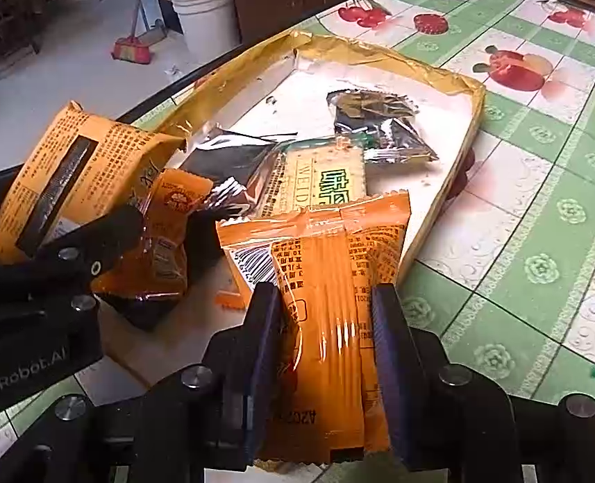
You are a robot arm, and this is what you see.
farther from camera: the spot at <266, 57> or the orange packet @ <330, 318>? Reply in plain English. As for the spot at <266, 57> and the orange packet @ <330, 318>, the farther away is the spot at <266, 57>.
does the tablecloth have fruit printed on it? Yes, red fruit.
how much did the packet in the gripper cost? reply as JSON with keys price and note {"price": null, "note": "can't tell the price from the photo"}
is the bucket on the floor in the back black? No, it's white.
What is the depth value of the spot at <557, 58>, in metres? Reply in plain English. Along the camera's viewing axis, the spot at <557, 58> is 0.368 m out.
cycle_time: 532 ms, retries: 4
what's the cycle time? 532 ms
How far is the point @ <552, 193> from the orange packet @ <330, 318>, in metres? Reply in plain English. The actual distance between the point @ <552, 193> and the orange packet @ <330, 318> is close to 0.233 m.
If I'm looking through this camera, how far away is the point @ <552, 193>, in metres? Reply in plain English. Looking through the camera, the point @ <552, 193> is about 0.262 m away.
